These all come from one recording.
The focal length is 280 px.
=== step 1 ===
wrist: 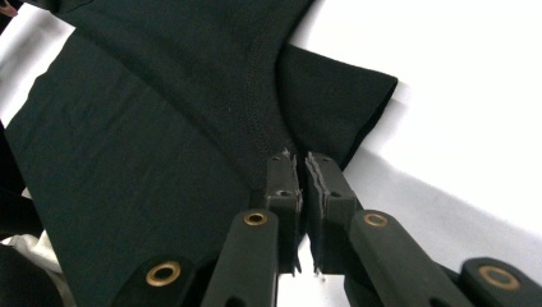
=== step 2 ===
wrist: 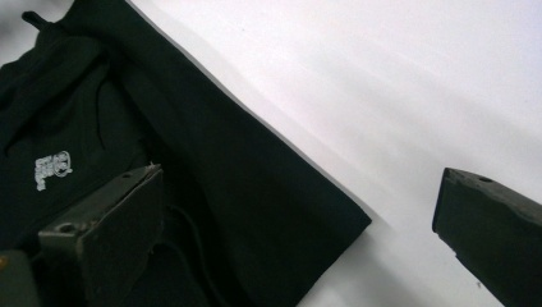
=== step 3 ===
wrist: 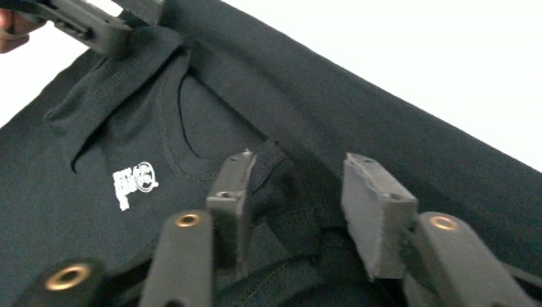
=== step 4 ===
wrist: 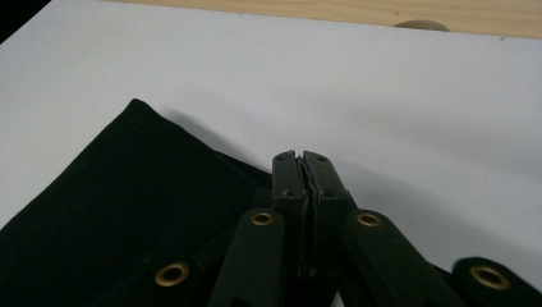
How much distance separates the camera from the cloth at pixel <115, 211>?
The cloth at pixel <115, 211> sits about 16.7 centimeters away.
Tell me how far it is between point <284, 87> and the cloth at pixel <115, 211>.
I get 13.3 centimeters.
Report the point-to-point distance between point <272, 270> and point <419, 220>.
Around 9.4 centimeters.
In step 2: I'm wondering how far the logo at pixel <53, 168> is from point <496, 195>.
Best guess: 25.5 centimeters.
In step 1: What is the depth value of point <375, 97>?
Roughly 12.5 centimeters.
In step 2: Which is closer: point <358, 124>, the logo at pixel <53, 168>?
Point <358, 124> is nearer.
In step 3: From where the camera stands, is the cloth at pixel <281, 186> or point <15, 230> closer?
Should be the cloth at pixel <281, 186>.
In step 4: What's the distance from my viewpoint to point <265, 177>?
The depth is 14.9 centimeters.
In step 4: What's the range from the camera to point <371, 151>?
Maybe 14.6 centimeters.
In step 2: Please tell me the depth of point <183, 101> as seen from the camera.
Roughly 19.9 centimeters from the viewpoint.
